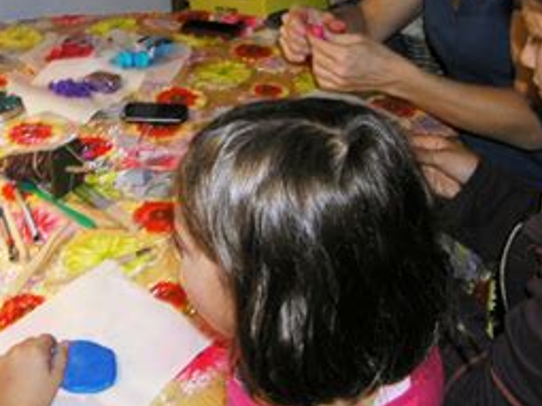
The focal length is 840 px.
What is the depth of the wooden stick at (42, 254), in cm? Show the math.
Opposite edges: (72, 223), (11, 296)
Actual size ~ 12.1 cm
Apparent size = sqrt((72 - 11)**2 + (296 - 223)**2) = 95 px
Distance from the camera = focal length * actual size / apparent size = 840 * 12.1 / 95 = 107.0 cm
